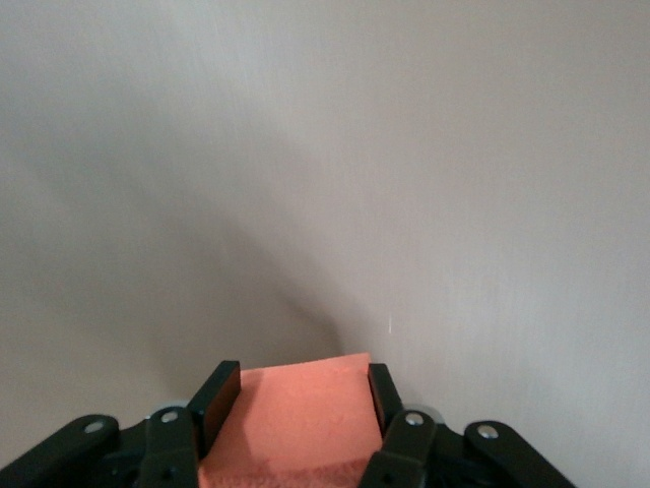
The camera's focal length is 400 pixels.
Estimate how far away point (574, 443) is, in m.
0.18
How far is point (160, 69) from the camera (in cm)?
18.6
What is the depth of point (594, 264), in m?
0.18
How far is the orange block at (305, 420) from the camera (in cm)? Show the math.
Real size ~ 5.3 cm
Endpoints: (225, 420), (377, 420)
Size in the image = 377 - 225 = 152 px
Distance = focal length * real size / size in the image = 400 * 5.3 / 152 = 13.9 cm
